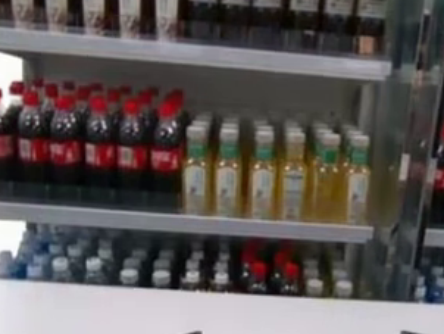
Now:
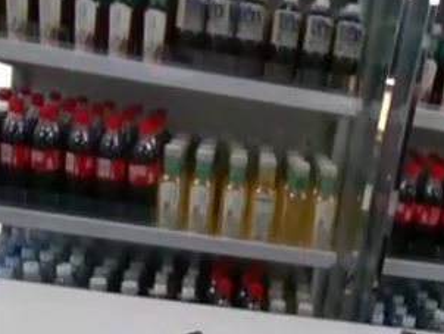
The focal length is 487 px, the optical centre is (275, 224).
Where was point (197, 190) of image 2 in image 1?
[224, 172]
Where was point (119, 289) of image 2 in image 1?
[150, 280]
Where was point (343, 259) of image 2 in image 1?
[380, 233]
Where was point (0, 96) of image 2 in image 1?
[13, 90]
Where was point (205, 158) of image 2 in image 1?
[229, 137]
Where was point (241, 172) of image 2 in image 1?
[268, 150]
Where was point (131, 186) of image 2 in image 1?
[154, 172]
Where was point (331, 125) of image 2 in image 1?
[357, 93]
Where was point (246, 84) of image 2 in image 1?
[267, 56]
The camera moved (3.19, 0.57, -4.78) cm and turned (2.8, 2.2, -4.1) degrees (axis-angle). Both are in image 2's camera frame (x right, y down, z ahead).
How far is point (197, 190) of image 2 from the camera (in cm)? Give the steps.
Same point in image 1: (224, 172)
Lens distortion: small
With the camera's turn undone = (224, 172) rotated by (-2.8, -2.2, 4.1) degrees = (208, 192)
Parallax in x = 208 − 197 = 11 px
Pixels from centre = 208 − 275 = -67 px
Depth = (focal length × move right − pixels from centre × move ahead) ÷ parallax = (487 × 3.19 − (-67) × (-4.78)) ÷ 11 = (1553.53 − 320.26) ÷ 11 = 1233.27 ÷ 11 = 112.1 cm
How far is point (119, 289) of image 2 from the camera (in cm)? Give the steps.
Same point in image 1: (150, 280)
Lens distortion: small
With the camera's turn undone = (150, 280) rotated by (-2.8, -2.2, 4.1) degrees = (124, 295)
Parallax in y = 295 − 289 = 6 px, too small to triangulate
Estimated depth ≈ 119.1 cm
